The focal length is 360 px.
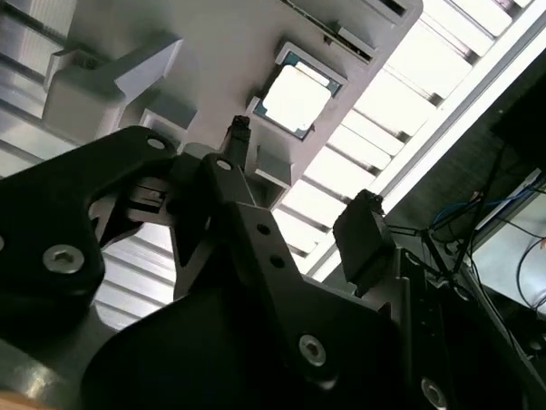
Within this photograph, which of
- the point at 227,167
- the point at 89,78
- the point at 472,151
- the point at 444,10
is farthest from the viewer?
the point at 472,151

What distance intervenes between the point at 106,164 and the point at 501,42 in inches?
12.08

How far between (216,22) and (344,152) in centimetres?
15.3

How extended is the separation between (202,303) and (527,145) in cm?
126.4

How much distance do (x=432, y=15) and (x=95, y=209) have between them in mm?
279

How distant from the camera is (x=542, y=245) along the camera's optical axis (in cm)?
127.0

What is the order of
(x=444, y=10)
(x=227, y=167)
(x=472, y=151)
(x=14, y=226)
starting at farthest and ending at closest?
(x=472, y=151), (x=444, y=10), (x=227, y=167), (x=14, y=226)

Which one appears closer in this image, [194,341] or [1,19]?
[194,341]

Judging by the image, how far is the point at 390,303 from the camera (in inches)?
3.77

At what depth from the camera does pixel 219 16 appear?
0.855 feet

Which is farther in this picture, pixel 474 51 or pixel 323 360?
pixel 474 51

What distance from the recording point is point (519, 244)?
1.270 metres

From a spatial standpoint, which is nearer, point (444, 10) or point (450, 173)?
point (444, 10)

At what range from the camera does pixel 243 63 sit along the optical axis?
27.8 centimetres

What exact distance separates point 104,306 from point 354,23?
416 mm

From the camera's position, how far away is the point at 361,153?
1.075ft

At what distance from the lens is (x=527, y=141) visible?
1.059 metres

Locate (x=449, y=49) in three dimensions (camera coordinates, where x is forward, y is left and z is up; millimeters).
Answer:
(276, -138, 121)

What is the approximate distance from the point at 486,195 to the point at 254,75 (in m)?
1.129

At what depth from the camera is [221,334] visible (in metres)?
0.068

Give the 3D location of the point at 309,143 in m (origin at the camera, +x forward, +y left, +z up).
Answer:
(0.314, -0.032, 0.053)

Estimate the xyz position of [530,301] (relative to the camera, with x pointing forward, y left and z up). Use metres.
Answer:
(1.440, -1.037, -0.390)

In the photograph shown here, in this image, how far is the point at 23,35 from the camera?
27.6 centimetres
